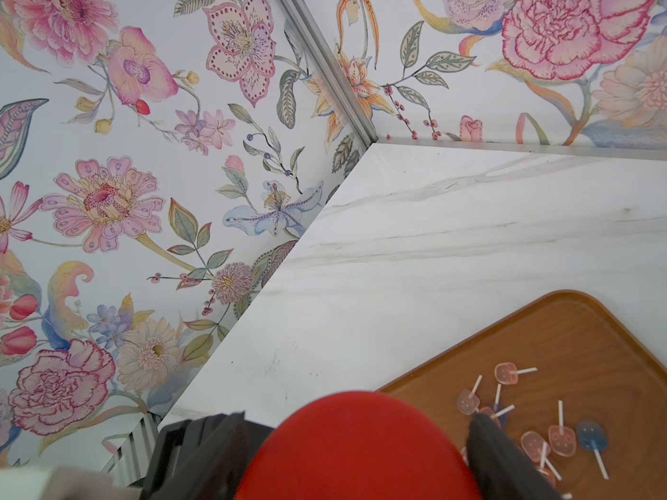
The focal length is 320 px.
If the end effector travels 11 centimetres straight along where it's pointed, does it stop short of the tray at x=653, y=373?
yes
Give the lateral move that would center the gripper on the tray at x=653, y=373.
right: 25.7 centimetres
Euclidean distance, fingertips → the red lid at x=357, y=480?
1.5 centimetres
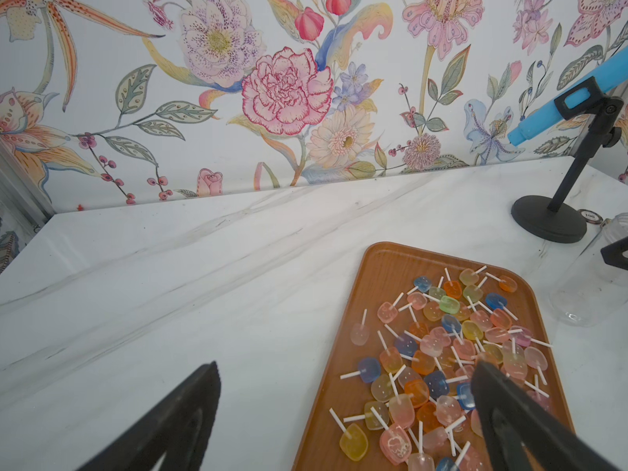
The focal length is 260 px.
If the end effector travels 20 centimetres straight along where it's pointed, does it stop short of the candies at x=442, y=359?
no
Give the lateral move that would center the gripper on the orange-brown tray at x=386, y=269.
right: 5.5 centimetres
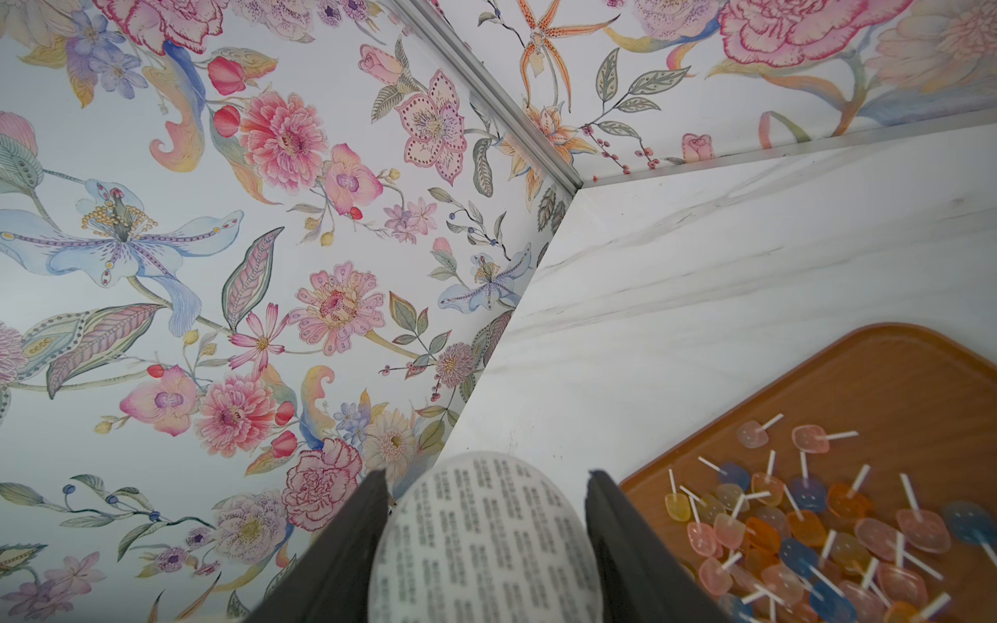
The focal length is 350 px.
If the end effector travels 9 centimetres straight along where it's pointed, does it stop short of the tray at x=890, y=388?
yes
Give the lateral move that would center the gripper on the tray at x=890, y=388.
right: 31.1 centimetres
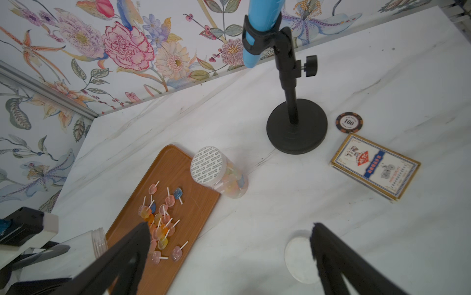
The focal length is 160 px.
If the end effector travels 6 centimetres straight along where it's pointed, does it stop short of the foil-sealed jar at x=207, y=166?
yes
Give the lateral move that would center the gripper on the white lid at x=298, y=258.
right: 9.9 centimetres
